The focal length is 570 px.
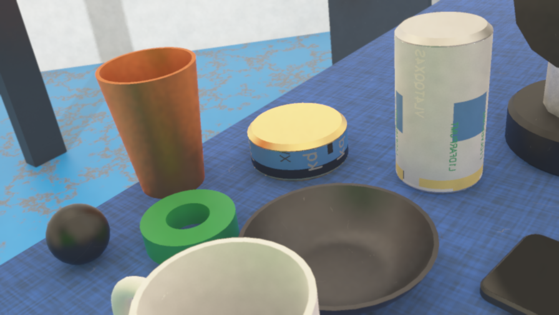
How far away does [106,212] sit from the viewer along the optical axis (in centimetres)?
46.2

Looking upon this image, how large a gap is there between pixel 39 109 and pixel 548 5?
212.6 centimetres

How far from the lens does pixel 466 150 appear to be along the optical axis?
41.2cm

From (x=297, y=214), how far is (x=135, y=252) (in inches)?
4.72

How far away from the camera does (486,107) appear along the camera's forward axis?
0.410 m

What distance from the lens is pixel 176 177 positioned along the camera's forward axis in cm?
45.9

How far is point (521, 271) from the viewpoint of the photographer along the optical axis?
0.341 meters

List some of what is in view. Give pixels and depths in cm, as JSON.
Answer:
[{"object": "bowl", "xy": [352, 242], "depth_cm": 38.8}, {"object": "can", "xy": [298, 142], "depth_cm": 45.5}, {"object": "ball", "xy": [77, 234], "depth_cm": 38.2}, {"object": "cup", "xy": [157, 116], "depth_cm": 42.5}]

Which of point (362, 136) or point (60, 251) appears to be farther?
point (362, 136)

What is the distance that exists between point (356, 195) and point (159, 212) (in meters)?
0.143

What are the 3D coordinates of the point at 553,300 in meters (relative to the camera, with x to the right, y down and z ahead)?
(0.152, 0.079, 0.319)

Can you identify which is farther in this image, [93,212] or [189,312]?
[93,212]

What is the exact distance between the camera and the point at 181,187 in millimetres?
467

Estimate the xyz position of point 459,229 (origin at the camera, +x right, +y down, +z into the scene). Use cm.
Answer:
(12.4, 4.9, 39.5)

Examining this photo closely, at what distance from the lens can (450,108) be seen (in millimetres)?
393

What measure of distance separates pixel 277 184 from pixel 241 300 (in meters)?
0.195

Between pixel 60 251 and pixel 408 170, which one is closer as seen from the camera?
pixel 60 251

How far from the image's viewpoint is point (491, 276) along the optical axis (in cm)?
34.0
